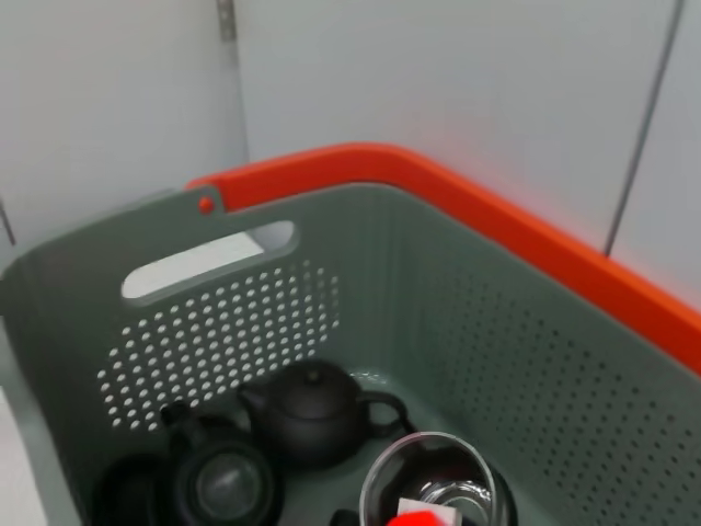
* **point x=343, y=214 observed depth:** 16.5 inches
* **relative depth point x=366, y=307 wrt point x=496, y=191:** 3.7 inches
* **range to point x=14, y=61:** 21.8 inches
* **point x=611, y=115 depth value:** 11.9 inches
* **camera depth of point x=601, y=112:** 12.0 inches
